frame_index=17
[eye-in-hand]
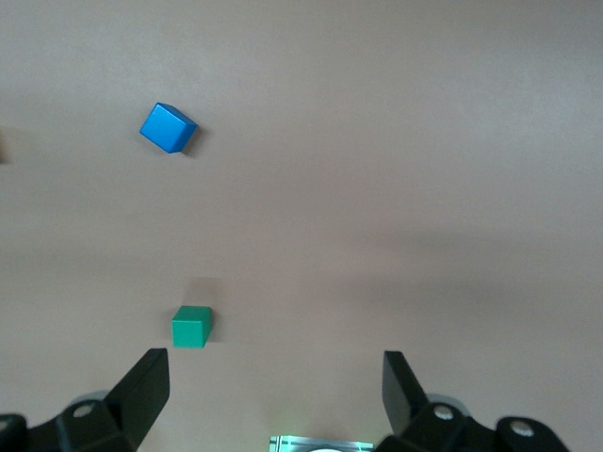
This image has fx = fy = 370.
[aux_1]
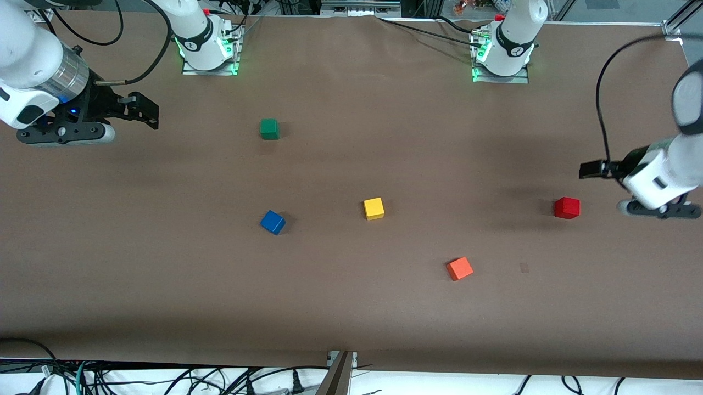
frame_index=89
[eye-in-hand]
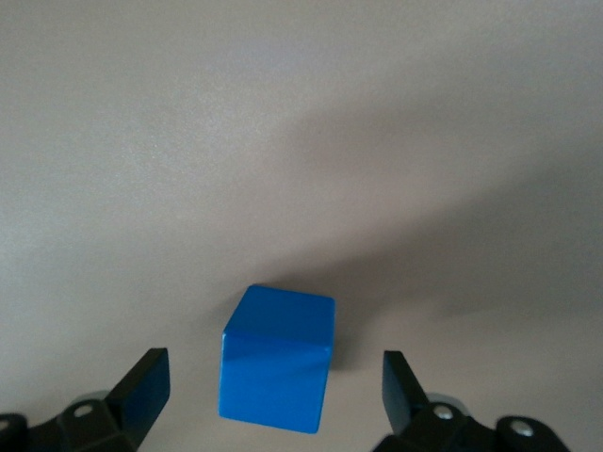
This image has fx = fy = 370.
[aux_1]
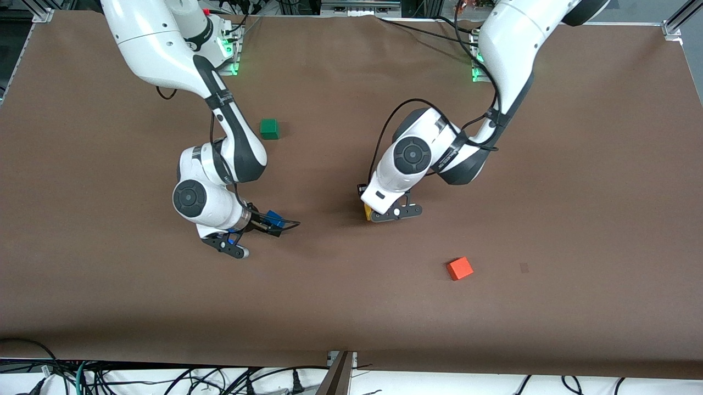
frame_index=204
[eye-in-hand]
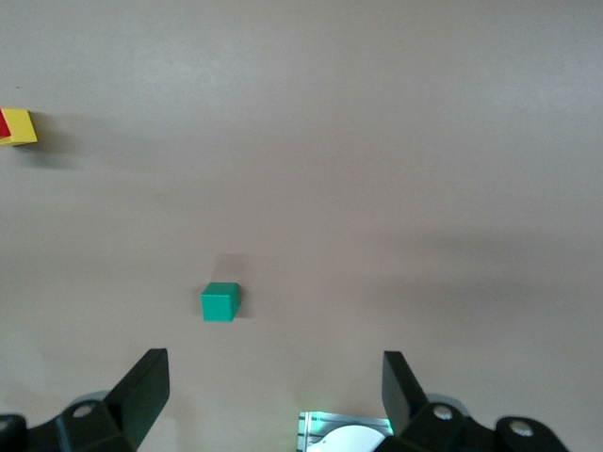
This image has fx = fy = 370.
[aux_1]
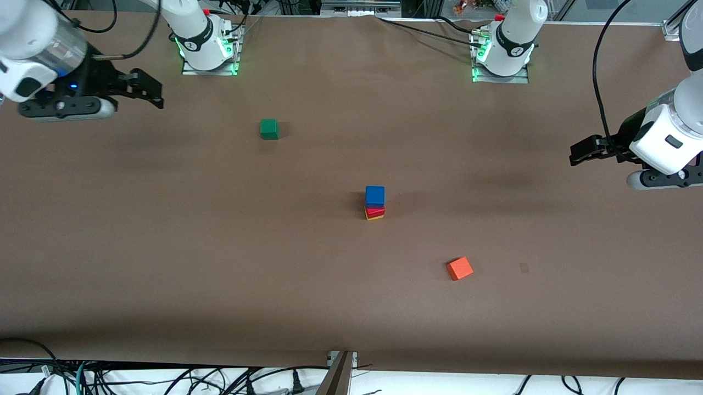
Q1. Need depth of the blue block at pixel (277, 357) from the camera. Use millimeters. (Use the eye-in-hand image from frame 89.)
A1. approximately 159mm

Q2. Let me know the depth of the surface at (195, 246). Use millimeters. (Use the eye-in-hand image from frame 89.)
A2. approximately 201mm

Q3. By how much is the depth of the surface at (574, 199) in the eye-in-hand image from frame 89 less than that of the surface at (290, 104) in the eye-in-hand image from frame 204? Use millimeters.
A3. 371mm

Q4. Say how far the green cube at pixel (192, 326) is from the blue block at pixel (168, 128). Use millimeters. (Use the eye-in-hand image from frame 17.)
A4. approximately 301mm

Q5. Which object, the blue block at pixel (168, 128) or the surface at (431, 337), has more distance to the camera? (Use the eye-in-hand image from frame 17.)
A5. the surface at (431, 337)

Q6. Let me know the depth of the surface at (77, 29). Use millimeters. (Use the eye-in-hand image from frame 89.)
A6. approximately 174mm

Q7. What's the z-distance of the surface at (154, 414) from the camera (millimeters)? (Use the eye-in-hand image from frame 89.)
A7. approximately 134mm

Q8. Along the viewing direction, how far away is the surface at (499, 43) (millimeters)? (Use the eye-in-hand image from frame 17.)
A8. approximately 512mm

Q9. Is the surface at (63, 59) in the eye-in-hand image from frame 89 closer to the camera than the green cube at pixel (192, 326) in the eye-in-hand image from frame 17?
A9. yep

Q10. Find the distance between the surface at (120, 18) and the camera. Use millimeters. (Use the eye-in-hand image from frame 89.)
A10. approximately 171mm

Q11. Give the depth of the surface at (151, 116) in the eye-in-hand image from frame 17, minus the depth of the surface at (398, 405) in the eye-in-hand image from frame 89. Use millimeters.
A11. 362mm

